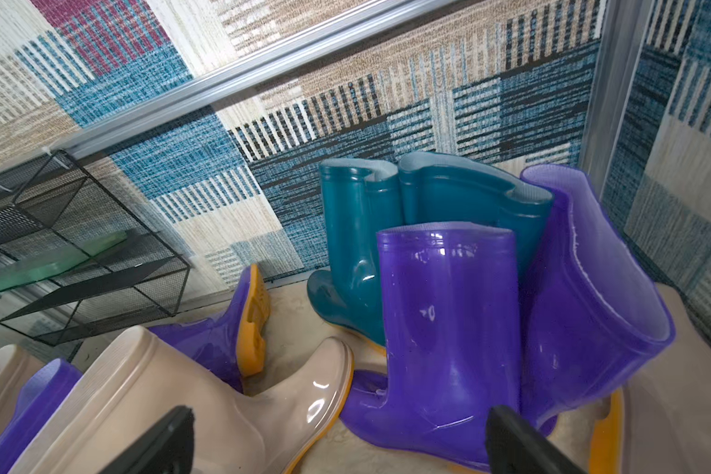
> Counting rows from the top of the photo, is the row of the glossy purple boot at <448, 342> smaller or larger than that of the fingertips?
The row number is smaller for the glossy purple boot at <448, 342>.
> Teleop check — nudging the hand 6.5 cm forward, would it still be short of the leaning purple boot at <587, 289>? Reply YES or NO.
YES
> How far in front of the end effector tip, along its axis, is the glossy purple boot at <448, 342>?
About 18.9 cm, forward only.
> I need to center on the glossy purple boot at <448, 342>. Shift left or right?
Right!
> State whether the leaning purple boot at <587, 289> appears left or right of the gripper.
Right, no doubt.
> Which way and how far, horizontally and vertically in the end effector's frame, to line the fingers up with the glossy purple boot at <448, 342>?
Move the gripper 11.1 cm to the right and 13.7 cm down.
